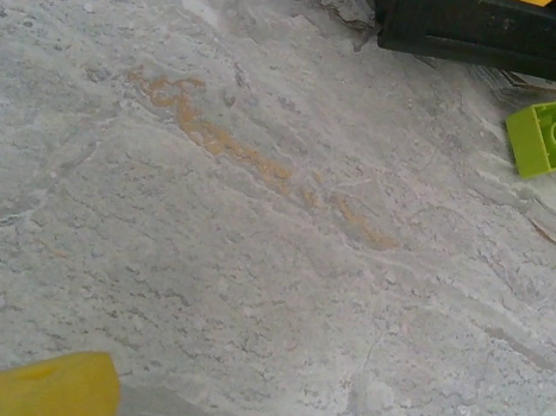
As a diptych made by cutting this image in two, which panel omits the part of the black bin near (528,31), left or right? left
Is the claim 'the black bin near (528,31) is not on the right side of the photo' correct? no
